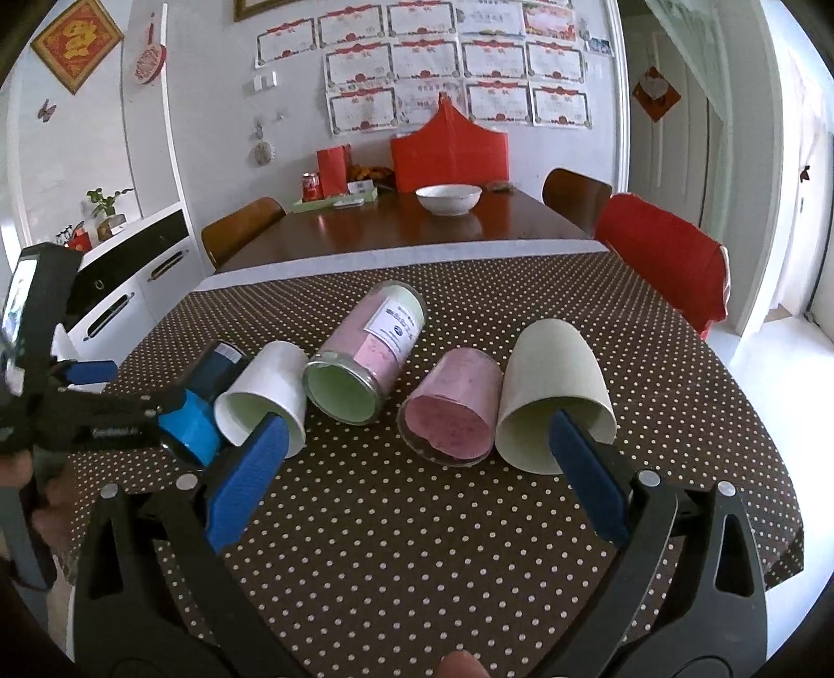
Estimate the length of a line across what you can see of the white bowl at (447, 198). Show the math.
True size ≈ 14.8 cm
Opposite edges: (418, 200), (478, 200)
Size in the image = 478 - 418 = 60 px
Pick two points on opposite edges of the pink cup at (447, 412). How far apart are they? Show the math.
True size ≈ 8.7 cm
Opposite edges: (441, 463), (457, 348)
Size in the image = √((457 - 441)² + (463 - 348)²) = 116 px
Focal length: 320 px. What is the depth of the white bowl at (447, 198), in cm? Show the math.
Distance = focal length · true size / size in the image = 320 · 14.8 / 60 = 78.9 cm
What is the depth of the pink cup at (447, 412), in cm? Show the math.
Distance = focal length · true size / size in the image = 320 · 8.7 / 116 = 24.0 cm
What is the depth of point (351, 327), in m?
0.260
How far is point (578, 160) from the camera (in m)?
1.170
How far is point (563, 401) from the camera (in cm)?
21.7
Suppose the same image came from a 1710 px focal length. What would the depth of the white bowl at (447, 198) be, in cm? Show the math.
Distance = focal length · true size / size in the image = 1710 · 14.8 / 60 = 421.8 cm
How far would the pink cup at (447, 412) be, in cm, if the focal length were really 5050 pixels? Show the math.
Distance = focal length · true size / size in the image = 5050 · 8.7 / 116 = 378.8 cm
